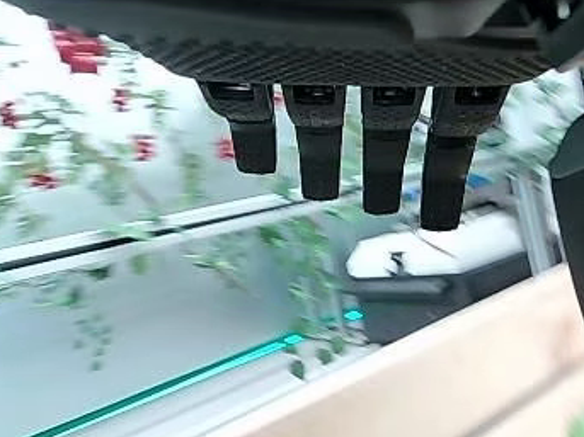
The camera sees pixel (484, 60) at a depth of 8 centimetres.
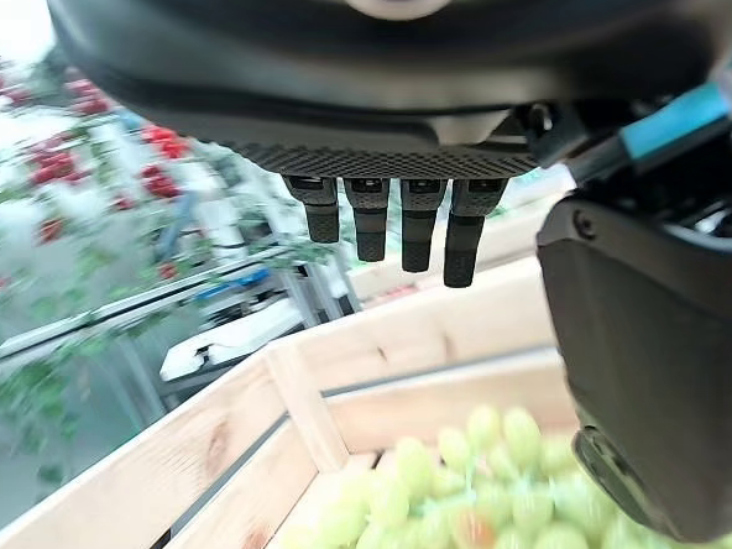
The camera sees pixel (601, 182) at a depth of 6 centimetres.
